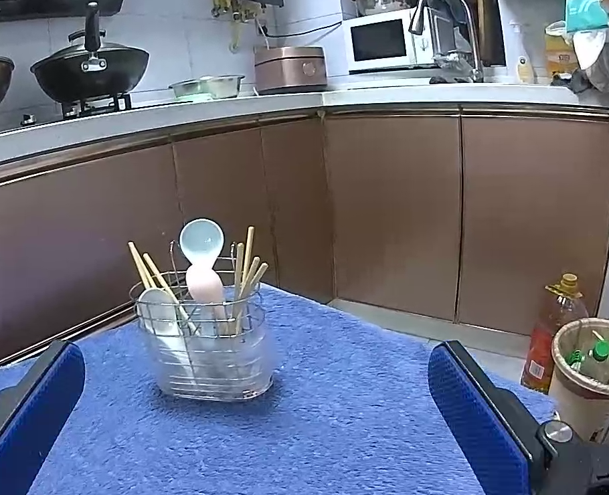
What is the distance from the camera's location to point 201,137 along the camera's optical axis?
87.5cm

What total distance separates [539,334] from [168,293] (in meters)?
0.93

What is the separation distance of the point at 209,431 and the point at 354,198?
3.304ft

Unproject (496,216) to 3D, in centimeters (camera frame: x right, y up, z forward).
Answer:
(53.4, 8.0, 105.4)

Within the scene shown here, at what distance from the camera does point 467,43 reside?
52.14 inches

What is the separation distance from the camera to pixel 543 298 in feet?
3.08

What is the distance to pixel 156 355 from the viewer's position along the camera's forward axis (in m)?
0.43

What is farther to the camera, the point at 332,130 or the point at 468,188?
the point at 332,130

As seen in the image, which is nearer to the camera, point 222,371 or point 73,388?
point 73,388

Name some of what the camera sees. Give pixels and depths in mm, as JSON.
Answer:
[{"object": "white spoon", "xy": [156, 307], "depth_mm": 415}, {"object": "small bin", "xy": [595, 364], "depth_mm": 617}, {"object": "utensil holder", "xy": [211, 350], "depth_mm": 412}, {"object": "blue towel", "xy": [264, 484], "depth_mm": 331}, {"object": "pale blue spoon", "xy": [201, 260], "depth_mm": 450}]

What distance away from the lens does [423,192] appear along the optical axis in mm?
1162

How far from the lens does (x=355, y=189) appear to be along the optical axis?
129.7cm

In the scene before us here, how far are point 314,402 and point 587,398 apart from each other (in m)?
0.59

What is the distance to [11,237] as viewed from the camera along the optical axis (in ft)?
1.82

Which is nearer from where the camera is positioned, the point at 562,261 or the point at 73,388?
the point at 73,388

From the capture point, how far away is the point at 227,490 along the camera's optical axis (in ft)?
1.06

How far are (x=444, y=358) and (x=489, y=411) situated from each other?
0.03 metres

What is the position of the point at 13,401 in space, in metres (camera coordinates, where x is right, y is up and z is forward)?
(-0.067, -0.038, 0.074)
